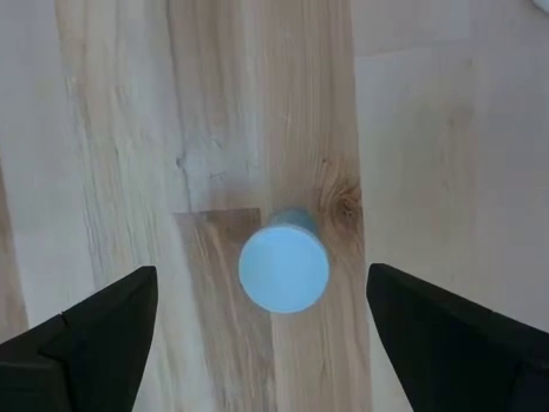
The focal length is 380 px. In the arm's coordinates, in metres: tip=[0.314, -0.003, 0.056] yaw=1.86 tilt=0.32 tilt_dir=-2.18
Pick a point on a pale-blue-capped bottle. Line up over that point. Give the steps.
Pale-blue-capped bottle: at (285, 268)
Where the gripper would land: (263, 281)
Gap right in the image ~ 0.007 m
Gap up in the image ~ 0.004 m
Image right, in the arm's axes = (cos(yaw), sin(yaw)) = (cos(1.86), sin(1.86)) = (-0.285, 0.958)
Image up, in the arm's axes = (-sin(yaw), cos(yaw)) = (-0.958, -0.285)
Move = gap right * image right + gap up * image up = 0.007 * (-0.285, 0.958) + 0.004 * (-0.958, -0.285) = (-0.006, 0.006) m
Target = tip + move = (0.314, -0.003) + (-0.006, 0.006) = (0.308, 0.003) m
Length of the move = sqrt((-0.006)**2 + 0.006**2) = 0.008 m
Lined up already (within 0.02 m)? 0.008 < 0.02, so yes
